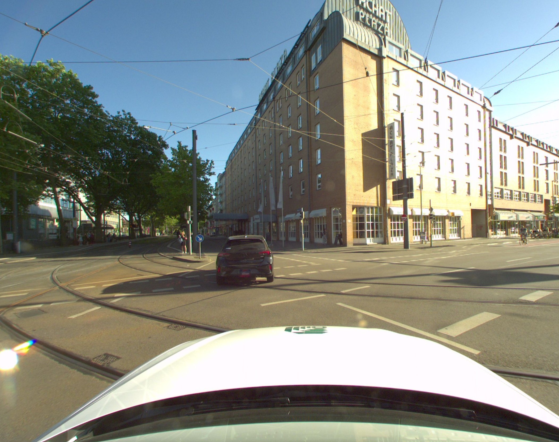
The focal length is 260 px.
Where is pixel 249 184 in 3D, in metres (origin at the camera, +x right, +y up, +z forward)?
(-6.34, 7.93, 57.98)

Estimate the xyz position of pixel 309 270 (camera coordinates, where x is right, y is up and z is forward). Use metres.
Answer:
(1.24, -1.94, 10.02)

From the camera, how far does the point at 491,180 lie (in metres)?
37.6

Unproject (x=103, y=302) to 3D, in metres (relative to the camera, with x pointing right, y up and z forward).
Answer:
(-4.23, -1.98, 6.63)

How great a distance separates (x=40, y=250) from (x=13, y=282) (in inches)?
913

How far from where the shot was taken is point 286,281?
7987 mm

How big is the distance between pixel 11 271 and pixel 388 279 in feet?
59.5

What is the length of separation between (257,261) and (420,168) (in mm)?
25625

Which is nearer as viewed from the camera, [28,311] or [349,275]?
[28,311]

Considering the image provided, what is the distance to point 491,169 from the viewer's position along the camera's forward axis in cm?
3782

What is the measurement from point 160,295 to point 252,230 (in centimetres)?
4897

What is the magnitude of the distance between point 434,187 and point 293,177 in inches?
692

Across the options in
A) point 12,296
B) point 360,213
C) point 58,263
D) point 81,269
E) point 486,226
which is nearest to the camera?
point 12,296

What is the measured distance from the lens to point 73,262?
18.0 meters

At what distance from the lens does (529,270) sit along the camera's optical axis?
805 centimetres

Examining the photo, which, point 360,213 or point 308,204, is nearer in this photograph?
point 360,213

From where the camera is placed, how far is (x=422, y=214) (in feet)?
85.8

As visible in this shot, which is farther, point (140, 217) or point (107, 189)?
point (140, 217)

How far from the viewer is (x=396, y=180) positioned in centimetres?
2696

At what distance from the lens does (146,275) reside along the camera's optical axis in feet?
34.9

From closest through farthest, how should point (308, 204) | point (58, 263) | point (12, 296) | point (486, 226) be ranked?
point (12, 296) < point (58, 263) < point (308, 204) < point (486, 226)

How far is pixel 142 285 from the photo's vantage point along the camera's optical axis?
8537 millimetres

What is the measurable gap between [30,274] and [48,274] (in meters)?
0.82
